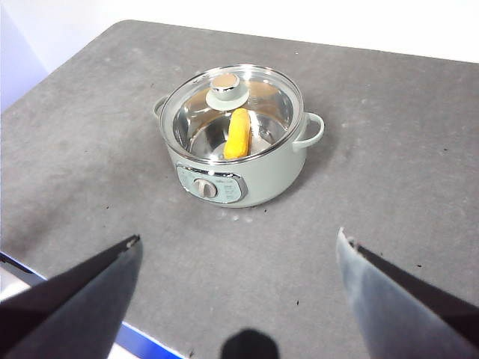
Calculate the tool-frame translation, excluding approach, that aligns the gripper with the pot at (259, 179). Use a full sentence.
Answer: Aligning the claw with the pot at (259, 179) in the end effector's frame takes 2.2 cm to the right and 11.8 cm down.
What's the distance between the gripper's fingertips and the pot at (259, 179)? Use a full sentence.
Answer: Measured from the fingertips, the pot is 38.8 cm away.
